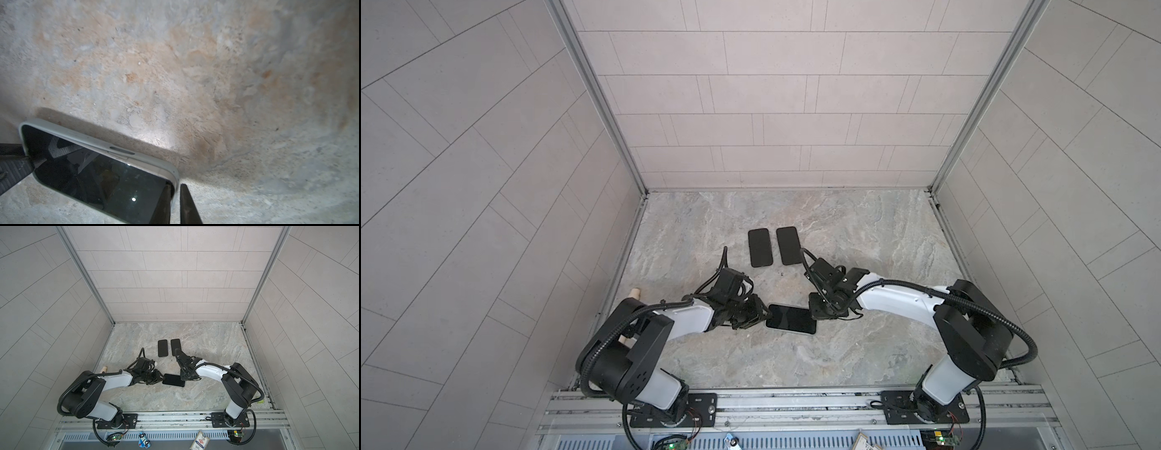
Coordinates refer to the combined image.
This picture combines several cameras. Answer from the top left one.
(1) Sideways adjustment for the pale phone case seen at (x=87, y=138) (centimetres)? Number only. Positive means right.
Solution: -7.2
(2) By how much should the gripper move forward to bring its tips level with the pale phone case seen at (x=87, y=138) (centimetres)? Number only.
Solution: 3.0
